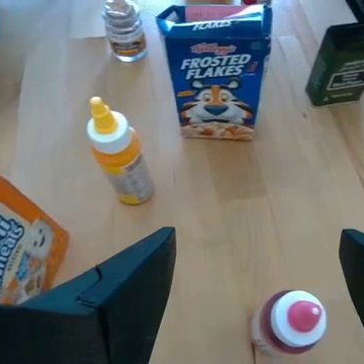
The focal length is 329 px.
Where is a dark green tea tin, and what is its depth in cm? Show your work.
Location: (351, 62)
Edges: (332, 104), (362, 24)
Apparent size = sqrt((362 - 332)**2 + (104 - 24)**2) = 85 px
Real size ~ 8.3 cm
Distance from the camera = focal length * real size / apparent size = 329 * 8.3 / 85 = 32.1 cm
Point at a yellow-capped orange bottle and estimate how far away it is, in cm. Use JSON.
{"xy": [118, 152], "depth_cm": 22.7}
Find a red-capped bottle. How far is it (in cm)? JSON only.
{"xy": [292, 322], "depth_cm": 16.6}
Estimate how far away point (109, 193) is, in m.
0.302
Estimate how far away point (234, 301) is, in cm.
26.2
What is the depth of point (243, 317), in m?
0.258
